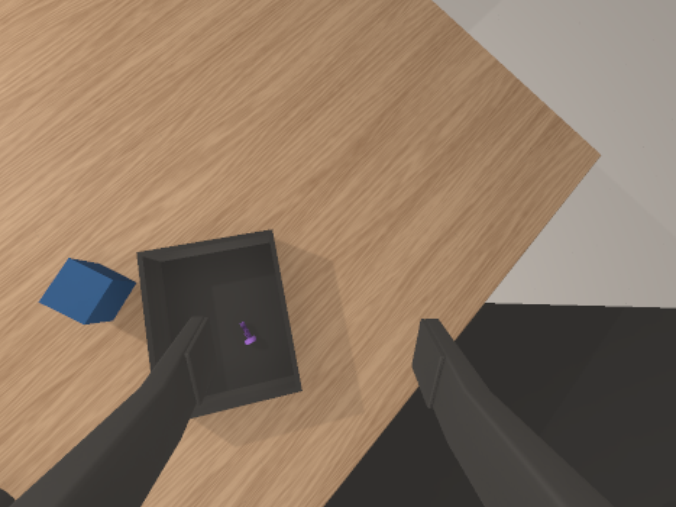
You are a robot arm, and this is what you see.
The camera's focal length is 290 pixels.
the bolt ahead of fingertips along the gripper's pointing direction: 150mm
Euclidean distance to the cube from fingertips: 248mm
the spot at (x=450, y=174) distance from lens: 358mm
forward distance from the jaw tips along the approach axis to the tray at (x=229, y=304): 170mm
